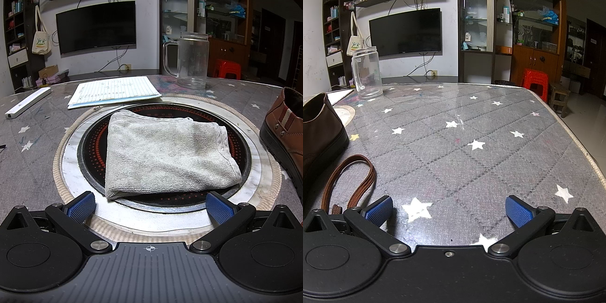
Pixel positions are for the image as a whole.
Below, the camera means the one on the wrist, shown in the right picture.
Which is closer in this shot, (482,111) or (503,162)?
(503,162)

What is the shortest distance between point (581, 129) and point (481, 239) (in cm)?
231.9

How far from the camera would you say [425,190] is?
16.8 centimetres

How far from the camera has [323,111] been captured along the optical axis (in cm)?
16.9

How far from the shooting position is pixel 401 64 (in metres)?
2.143

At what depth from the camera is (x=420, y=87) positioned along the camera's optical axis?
0.470 metres

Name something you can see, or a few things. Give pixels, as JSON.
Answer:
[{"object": "brown lace", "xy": [367, 182]}]

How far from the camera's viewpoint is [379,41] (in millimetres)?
1899

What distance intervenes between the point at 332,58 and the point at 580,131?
3484mm

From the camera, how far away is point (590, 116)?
213.2cm

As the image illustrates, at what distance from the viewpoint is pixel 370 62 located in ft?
1.210

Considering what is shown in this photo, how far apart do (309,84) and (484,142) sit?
256.1 cm

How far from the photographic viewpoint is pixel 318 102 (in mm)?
186

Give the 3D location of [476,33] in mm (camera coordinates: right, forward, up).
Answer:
(252, 1573, 1294)

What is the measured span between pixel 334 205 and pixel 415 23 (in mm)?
2382

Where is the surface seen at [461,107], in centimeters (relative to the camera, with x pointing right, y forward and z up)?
(1.4, 34.3, 8.9)

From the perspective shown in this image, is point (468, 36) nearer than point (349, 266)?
No
